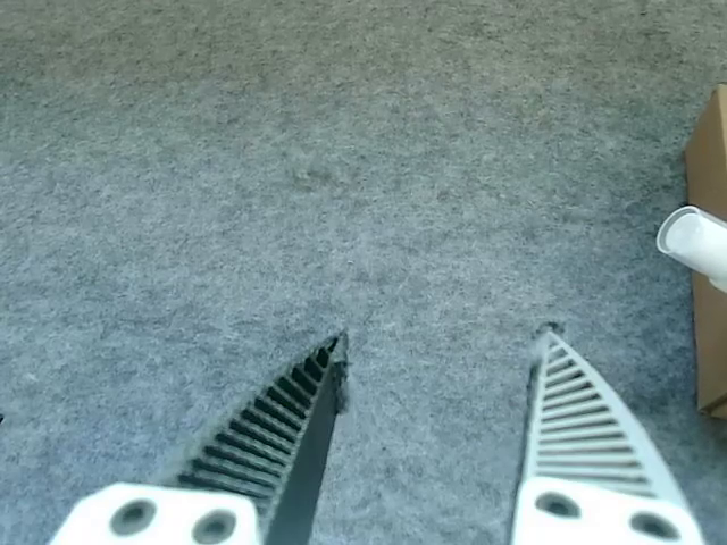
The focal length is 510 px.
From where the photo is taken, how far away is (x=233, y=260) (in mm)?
257

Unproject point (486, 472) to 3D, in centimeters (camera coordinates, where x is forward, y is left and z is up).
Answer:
(19.7, -4.7, -7.7)

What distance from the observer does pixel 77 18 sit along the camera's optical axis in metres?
0.38

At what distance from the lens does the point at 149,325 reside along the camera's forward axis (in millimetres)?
240

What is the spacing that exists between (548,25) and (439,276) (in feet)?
0.68

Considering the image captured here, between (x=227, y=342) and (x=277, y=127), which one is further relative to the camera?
(x=277, y=127)

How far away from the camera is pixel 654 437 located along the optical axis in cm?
19.9

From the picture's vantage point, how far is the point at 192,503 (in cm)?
7.6

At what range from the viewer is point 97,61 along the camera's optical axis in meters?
0.35

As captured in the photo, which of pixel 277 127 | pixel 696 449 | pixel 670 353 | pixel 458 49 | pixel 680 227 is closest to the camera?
pixel 680 227

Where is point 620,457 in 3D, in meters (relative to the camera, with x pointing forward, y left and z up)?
(0.085, -0.042, -0.030)

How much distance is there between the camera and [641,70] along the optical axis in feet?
1.01

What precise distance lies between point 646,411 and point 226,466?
181 mm

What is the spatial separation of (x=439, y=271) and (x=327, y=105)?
0.13 metres

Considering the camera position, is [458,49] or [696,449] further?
[458,49]

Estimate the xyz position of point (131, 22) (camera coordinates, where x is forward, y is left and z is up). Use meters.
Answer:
(0.371, 0.167, 0.180)

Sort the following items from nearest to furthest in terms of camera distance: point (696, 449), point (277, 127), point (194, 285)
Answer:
point (696, 449) → point (194, 285) → point (277, 127)

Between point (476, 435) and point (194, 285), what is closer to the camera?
point (476, 435)

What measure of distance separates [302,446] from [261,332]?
5.55 inches

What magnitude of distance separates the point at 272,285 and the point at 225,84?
0.16 m

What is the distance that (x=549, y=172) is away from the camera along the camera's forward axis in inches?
10.71

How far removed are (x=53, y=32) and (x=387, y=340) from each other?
34.3 cm

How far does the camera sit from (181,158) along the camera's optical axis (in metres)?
0.30
